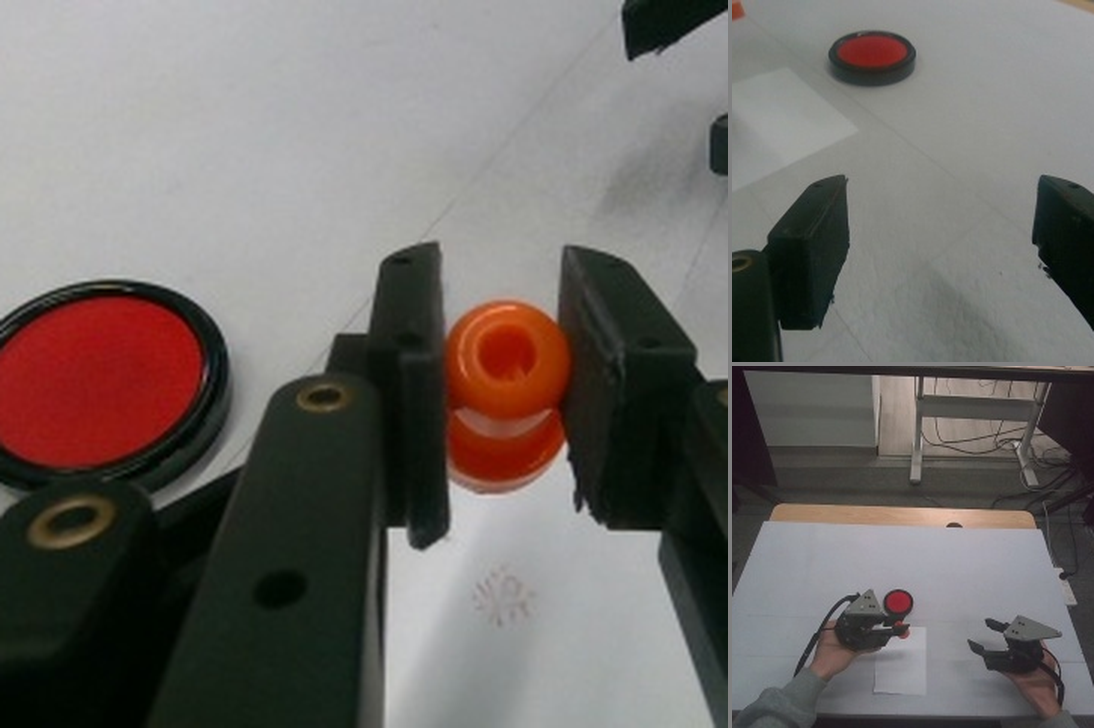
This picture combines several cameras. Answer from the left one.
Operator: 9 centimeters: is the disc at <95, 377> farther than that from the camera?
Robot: Yes.
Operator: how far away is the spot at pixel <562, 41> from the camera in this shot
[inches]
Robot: 12.8 inches.
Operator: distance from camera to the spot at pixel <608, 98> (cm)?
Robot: 29.8 centimeters.
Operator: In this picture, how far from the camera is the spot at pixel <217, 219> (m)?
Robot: 0.242 meters.
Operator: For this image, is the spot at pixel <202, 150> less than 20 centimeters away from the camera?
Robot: No.
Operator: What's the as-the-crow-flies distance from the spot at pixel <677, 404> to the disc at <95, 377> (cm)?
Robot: 15.7 centimeters.
